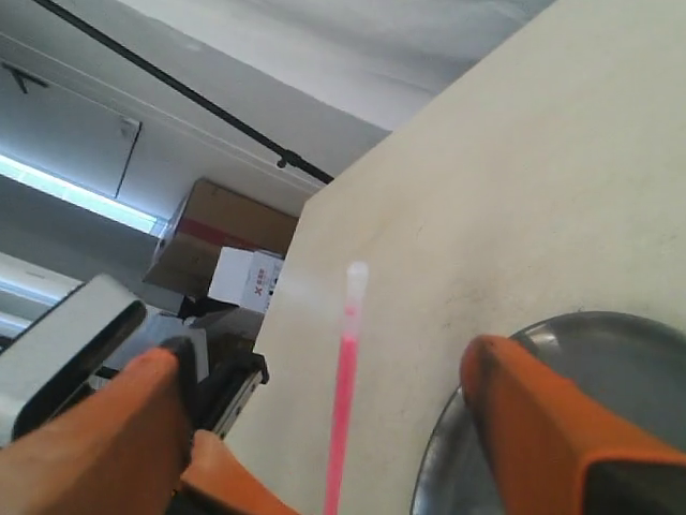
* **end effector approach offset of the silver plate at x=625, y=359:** 0.164 m
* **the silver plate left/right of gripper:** right
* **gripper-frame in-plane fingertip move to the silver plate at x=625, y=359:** 0.169 m right, then 0.099 m down
